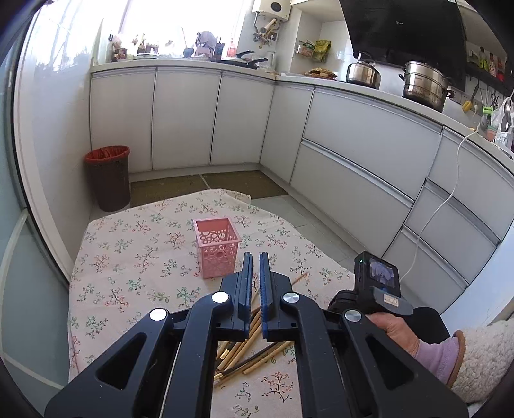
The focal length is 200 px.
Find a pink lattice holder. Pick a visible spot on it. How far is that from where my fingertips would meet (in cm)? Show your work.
Where the fingertips would meet: at (256, 262), depth ≈ 13.1 cm
Pink lattice holder: at (217, 246), depth ≈ 33.1 cm
Forward = object depth - fingertip depth = 33.1 - 13.1 = 20.0 cm
Right of the fingertips ≈ -6.8 cm
Down from the fingertips ≈ 2.6 cm
Distance = √(forward² + right² + down²) = √(20.0² + (-6.8)² + 2.6²) = 21.3 cm
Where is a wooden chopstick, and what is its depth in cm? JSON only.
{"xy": [281, 347], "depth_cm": 27.4}
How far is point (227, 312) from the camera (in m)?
0.07
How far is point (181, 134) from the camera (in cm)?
108.9
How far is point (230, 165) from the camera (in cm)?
141.7
